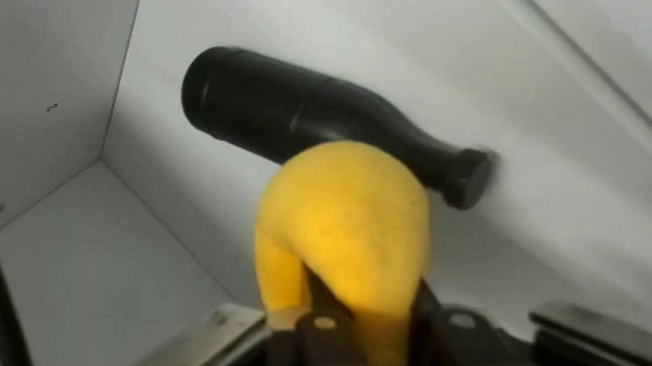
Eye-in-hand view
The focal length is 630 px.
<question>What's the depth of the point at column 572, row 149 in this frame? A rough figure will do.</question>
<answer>From where the picture was taken, the point at column 572, row 149 is about 19cm away.</answer>
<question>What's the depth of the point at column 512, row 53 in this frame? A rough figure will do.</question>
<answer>From where the picture was taken, the point at column 512, row 53 is about 18cm away.</answer>
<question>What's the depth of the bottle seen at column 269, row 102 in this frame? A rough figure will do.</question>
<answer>From where the picture was taken, the bottle seen at column 269, row 102 is about 22cm away.</answer>
